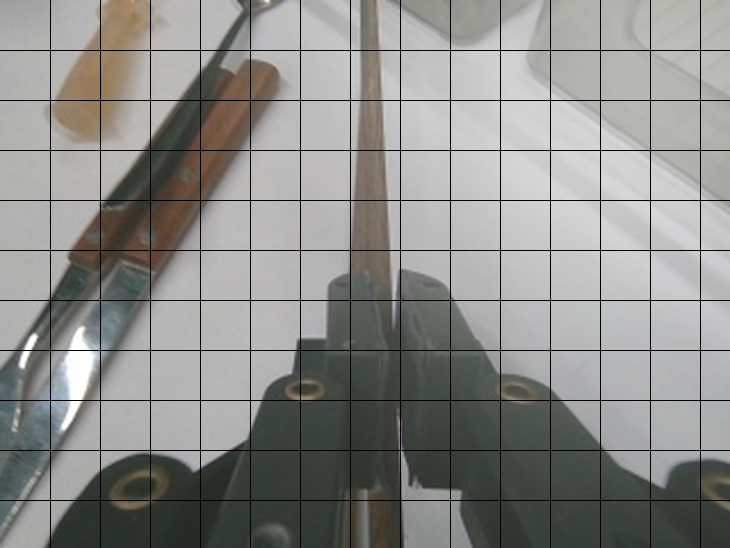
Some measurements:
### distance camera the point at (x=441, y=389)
0.073 metres.

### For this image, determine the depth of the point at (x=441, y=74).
0.202 metres.

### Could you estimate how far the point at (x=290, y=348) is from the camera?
0.151 metres.

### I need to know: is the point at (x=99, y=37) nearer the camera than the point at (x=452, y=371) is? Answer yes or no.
No.

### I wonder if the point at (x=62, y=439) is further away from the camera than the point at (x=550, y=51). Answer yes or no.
No.

